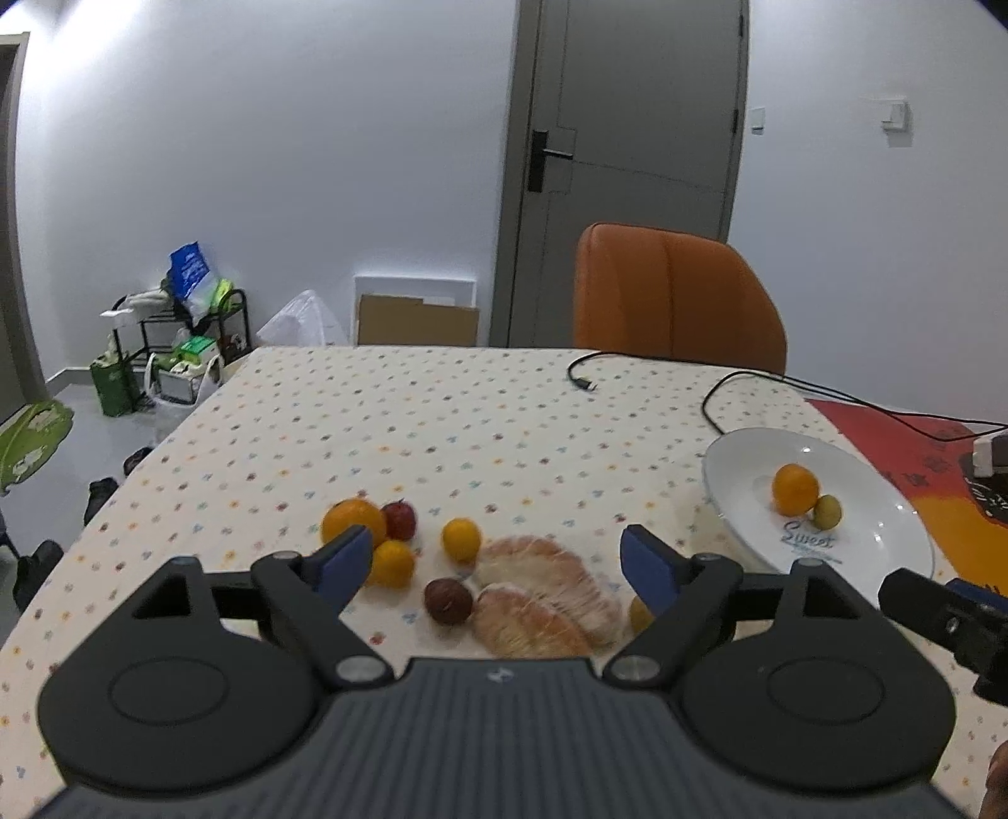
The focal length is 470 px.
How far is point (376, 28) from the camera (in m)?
1.185
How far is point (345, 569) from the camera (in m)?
0.115
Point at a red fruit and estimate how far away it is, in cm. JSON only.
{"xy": [400, 516], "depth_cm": 27.4}
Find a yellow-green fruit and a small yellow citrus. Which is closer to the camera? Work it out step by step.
Yellow-green fruit: at (827, 513), depth ≈ 29.0 cm
Small yellow citrus: at (460, 535), depth ≈ 26.4 cm
Depths: 26.4 < 29.0
Closer to the camera: small yellow citrus
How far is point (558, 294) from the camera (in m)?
1.714
